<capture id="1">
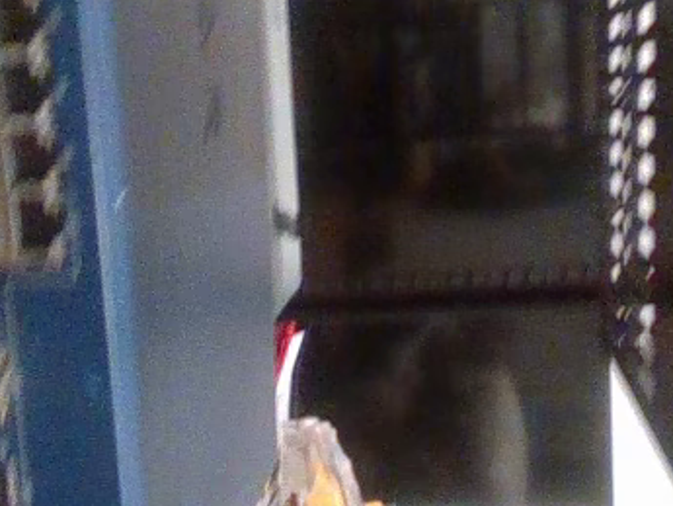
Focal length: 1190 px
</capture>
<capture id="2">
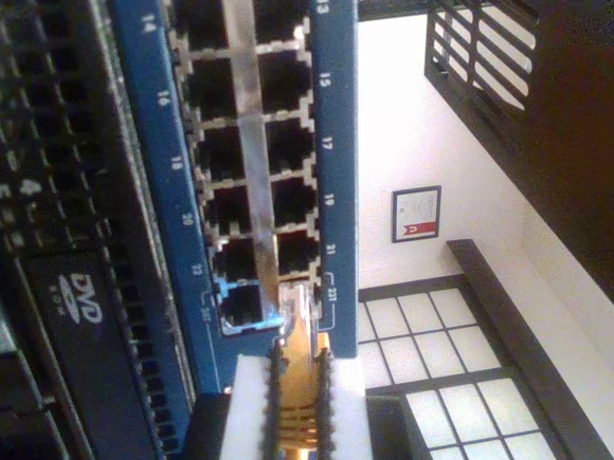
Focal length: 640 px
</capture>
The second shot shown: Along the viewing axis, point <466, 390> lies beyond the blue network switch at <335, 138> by 147.5 in.
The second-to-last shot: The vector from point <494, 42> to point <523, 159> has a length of 10.5 in.
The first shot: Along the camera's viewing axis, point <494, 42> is 98.1 in out.
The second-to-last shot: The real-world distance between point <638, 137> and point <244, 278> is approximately 7.9 in.
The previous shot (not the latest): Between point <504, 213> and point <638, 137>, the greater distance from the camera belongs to point <504, 213>.
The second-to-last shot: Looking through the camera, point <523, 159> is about 94.9 in away.
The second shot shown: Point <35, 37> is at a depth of 4.1 in.
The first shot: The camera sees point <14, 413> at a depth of 10.7 in.
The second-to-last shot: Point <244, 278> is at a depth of 17.3 in.
